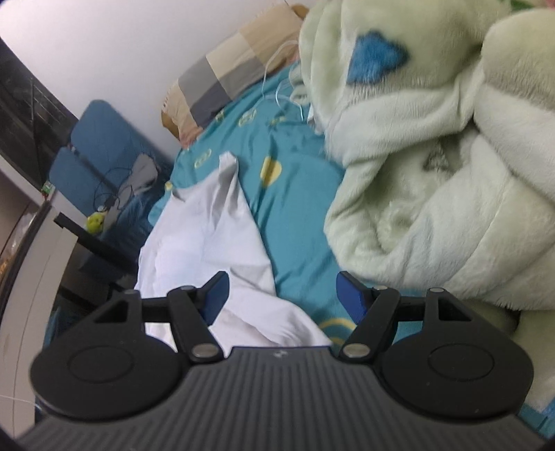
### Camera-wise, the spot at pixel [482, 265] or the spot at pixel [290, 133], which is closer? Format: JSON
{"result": "spot at pixel [482, 265]"}

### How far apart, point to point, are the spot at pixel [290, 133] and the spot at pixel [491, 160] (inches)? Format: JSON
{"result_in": 19.1}

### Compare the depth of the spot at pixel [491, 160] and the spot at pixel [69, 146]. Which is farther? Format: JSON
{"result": "spot at pixel [69, 146]"}

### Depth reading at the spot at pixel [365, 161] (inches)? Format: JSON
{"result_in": 7.3}

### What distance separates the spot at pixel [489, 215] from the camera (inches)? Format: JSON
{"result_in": 3.9}

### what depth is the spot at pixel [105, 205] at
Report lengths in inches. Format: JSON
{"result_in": 48.5}

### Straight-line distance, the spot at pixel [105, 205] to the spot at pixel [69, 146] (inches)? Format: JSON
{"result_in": 18.8}

